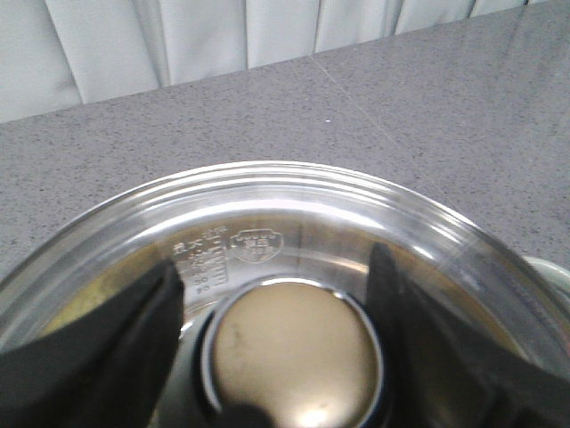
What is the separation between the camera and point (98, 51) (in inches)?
17.04

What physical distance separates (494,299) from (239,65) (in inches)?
16.63

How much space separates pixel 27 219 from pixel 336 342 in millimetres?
353

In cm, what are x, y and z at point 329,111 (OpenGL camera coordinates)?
(4.8, 9.0, -47.8)

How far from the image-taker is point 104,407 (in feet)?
0.249

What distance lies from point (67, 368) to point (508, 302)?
0.173 m

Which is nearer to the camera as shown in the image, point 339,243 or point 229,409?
point 229,409

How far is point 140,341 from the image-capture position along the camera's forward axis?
0.086 m

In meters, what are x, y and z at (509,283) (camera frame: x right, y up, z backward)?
(0.094, -0.037, -0.185)

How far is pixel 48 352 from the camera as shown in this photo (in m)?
0.071

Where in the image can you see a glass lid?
[294, 205]

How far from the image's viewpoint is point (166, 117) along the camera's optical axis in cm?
46.0

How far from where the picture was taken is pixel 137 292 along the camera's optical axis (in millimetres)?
93

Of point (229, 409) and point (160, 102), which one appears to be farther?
point (160, 102)

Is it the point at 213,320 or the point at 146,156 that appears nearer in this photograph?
the point at 213,320

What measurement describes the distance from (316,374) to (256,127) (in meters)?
0.383

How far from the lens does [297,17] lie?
0.514 metres

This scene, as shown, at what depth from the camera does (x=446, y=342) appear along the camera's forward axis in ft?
0.262
